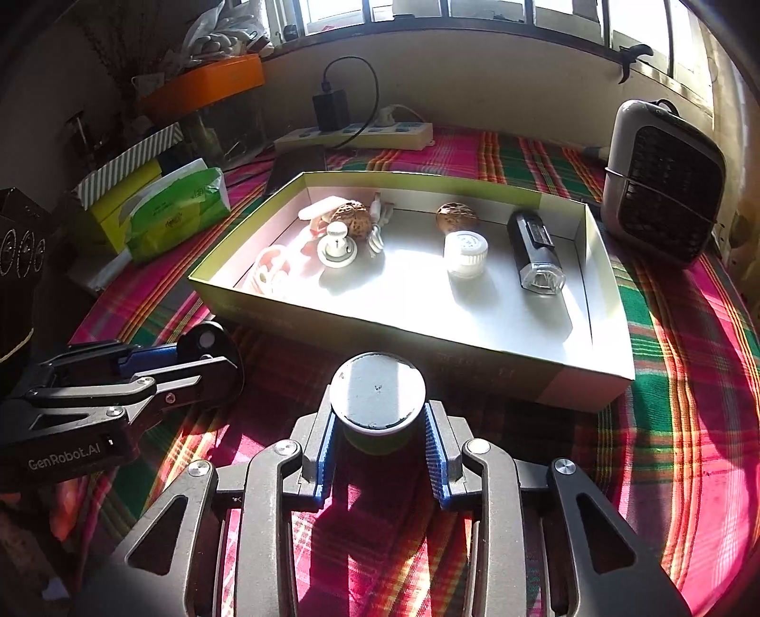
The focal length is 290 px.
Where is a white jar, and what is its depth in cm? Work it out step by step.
Location: (466, 254)
Endpoints: (443, 255), (487, 255)
Size in pixels = 487 - 443 = 44 px
Actual size: about 2.7 cm
Depth = focal length * actual size / size in pixels = 290 * 2.7 / 44 = 17.8 cm
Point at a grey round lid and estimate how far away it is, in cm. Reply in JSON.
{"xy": [378, 392], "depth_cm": 10.3}
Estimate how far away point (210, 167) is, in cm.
43.5
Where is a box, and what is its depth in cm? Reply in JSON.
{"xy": [475, 375], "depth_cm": 11.9}
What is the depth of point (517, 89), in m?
0.33
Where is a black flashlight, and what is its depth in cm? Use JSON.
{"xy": [535, 249], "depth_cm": 15.7}
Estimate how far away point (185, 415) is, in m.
0.14
